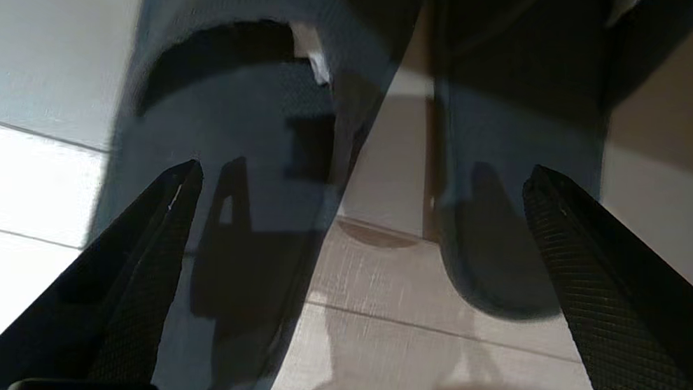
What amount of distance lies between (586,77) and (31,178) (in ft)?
0.991

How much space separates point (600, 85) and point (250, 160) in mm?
185

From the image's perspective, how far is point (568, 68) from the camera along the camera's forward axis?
234 millimetres

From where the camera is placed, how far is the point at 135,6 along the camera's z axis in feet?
0.604

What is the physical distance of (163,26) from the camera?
181 mm

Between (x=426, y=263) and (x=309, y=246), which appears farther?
(x=426, y=263)

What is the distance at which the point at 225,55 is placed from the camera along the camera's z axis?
18.8cm

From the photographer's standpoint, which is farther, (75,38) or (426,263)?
(426,263)

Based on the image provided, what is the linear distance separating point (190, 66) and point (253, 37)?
0.096 feet

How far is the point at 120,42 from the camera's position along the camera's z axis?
0.182 metres

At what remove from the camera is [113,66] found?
181mm

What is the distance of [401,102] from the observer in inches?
8.42

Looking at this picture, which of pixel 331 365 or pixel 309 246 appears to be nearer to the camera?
pixel 309 246

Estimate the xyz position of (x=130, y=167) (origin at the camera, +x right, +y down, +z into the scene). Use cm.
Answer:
(-8.8, -1.1, 18.1)

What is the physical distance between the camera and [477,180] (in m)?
0.218

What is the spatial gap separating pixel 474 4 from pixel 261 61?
10.4 cm

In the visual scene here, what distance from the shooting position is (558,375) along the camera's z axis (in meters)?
0.324

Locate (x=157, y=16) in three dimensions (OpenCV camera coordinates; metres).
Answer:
(-0.078, -0.074, 0.184)

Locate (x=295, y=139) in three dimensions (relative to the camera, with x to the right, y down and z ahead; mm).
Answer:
(-22, -24, 196)

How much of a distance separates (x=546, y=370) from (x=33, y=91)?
1.130 feet

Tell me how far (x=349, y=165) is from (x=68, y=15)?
0.132 m
